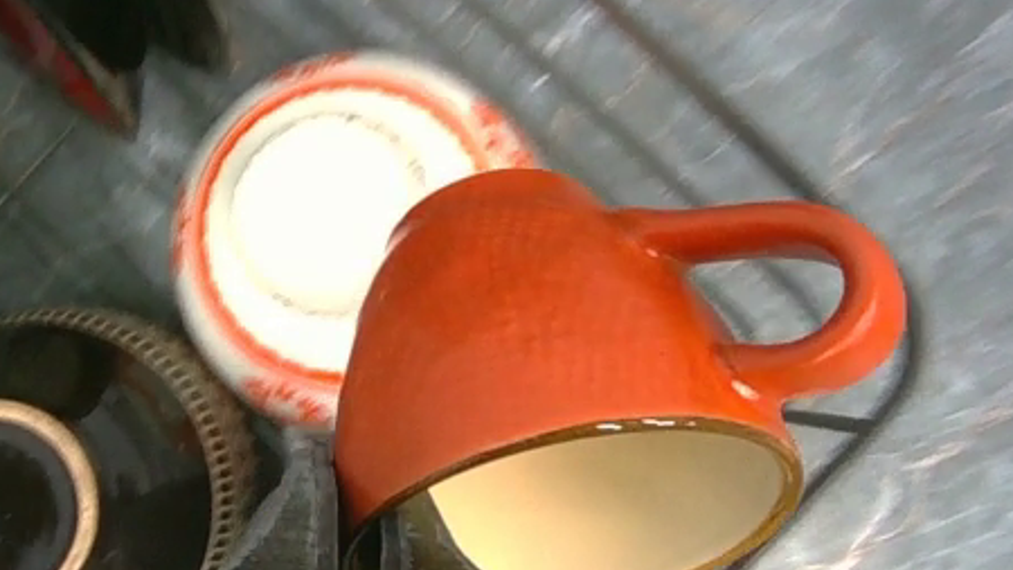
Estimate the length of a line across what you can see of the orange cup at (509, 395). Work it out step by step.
Actual size: about 5.8 cm
Edge pixels: (345, 375), (787, 431)
Apparent size = sqrt((787 - 345)^2 + (431 - 375)^2) = 446 px
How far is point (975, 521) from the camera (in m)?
0.299
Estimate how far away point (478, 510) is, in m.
0.160
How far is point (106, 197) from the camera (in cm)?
32.0
